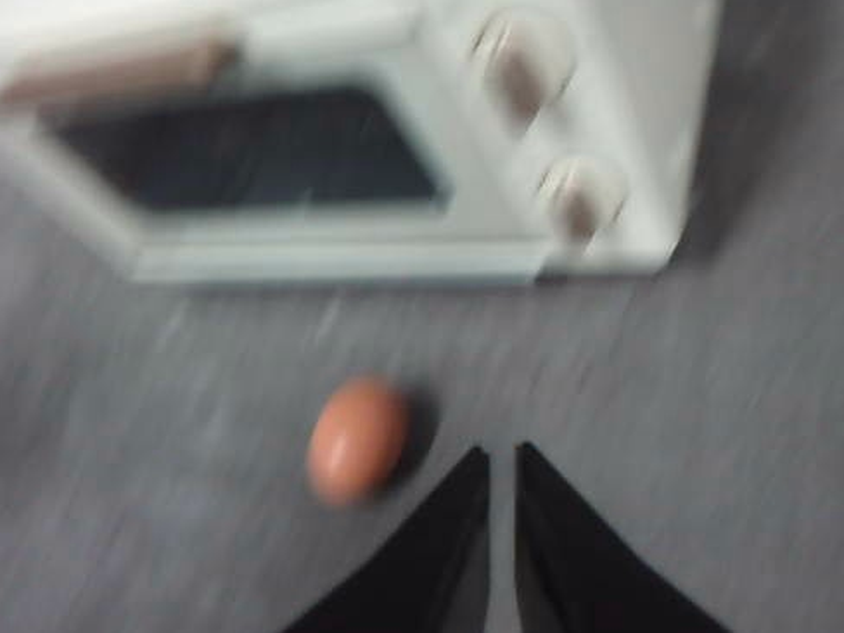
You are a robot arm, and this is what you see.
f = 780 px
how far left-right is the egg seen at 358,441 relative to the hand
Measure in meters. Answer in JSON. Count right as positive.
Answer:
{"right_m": -0.063}
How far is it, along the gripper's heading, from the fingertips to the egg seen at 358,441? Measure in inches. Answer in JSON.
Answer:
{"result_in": 7.8}
